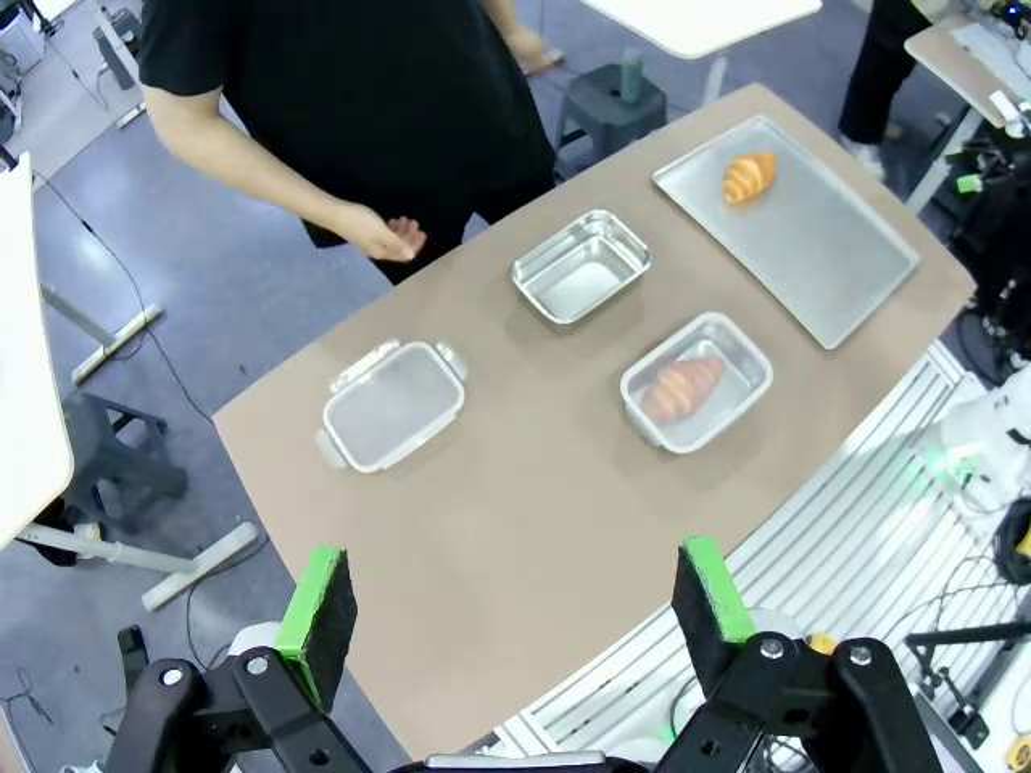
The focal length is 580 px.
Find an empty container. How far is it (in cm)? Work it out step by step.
Position in the image: (580, 266)
Edge pixels: (530, 302), (632, 231)
Size in pixels = √((632 − 530)² + (302 − 231)²) = 124 px
Actual size ≈ 18.6 cm
Depth = focal length × actual size ÷ size in pixels = 580 × 18.6 ÷ 124 = 87.0 cm
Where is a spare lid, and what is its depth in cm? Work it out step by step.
Position in the image: (390, 405)
Edge pixels: (332, 444), (448, 363)
Size in pixels = √((448 − 332)² + (444 − 363)²) = 141 px
Actual size ≈ 19.8 cm
Depth = focal length × actual size ÷ size in pixels = 580 × 19.8 ÷ 141 = 81.4 cm
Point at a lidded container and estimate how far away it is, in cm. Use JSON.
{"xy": [696, 385], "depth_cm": 78.0}
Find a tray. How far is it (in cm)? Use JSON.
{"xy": [806, 226], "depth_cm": 87.5}
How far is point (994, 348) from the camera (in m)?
1.71
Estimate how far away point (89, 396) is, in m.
1.39
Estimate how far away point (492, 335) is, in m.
0.83
